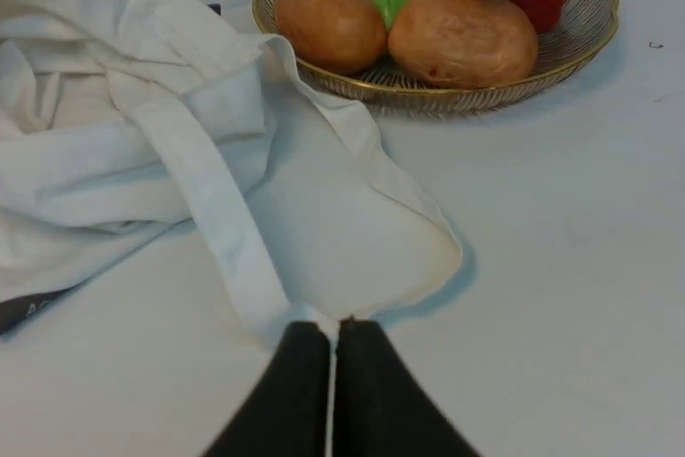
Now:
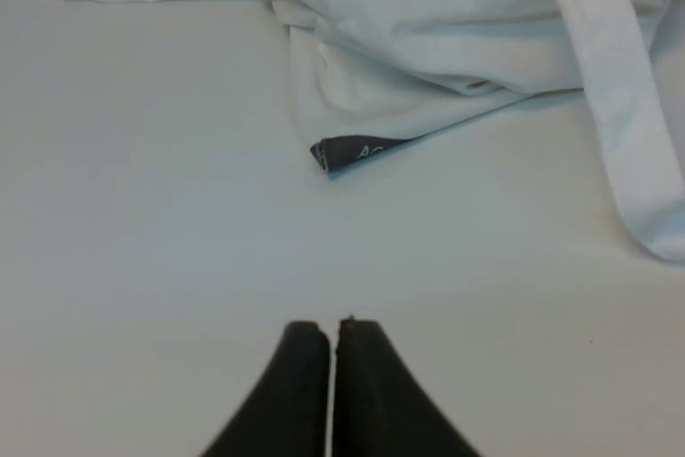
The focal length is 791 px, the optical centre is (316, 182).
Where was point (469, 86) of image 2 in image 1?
[121, 225]
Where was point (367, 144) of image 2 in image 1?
[32, 302]
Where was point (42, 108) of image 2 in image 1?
out of view
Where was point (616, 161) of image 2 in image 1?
[235, 286]
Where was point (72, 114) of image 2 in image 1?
out of view
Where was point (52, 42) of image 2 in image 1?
out of view
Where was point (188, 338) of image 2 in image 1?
out of view
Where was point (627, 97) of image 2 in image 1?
[234, 233]
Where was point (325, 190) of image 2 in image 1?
out of view
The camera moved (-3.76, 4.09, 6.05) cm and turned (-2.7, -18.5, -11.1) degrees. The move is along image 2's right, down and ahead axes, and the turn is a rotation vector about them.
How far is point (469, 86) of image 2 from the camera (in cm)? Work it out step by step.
In image 1: (121, 225)
Lens distortion: small
Corrected for the turn = (121, 225) rotated by (2.7, 18.5, 11.1) degrees = (378, 174)
Parallax in x = 378 - 469 = -91 px
Pixels from centre = 378 - 316 = 62 px
Depth = (focal length * move right - pixels from centre * move ahead) / parallax = (791 * (-3.76) - 62 * 6.05) / (-91) = (-2974.16 - 375.1) / (-91) = -3349.26 / (-91) = 36.8 cm
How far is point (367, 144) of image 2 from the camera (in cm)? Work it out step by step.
In image 1: (32, 302)
Lens distortion: small
Corrected for the turn = (32, 302) rotated by (2.7, 18.5, 11.1) degrees = (285, 229)
Parallax in y = 229 - 144 = 85 px
Pixels from centre = 229 - 182 = 47 px
Depth = (focal length * move down - pixels from centre * move ahead) / parallax = (791 * 4.09 - 47 * 6.05) / 85 = (3235.19 - 284.35) / 85 = 2950.84 / 85 = 34.7 cm
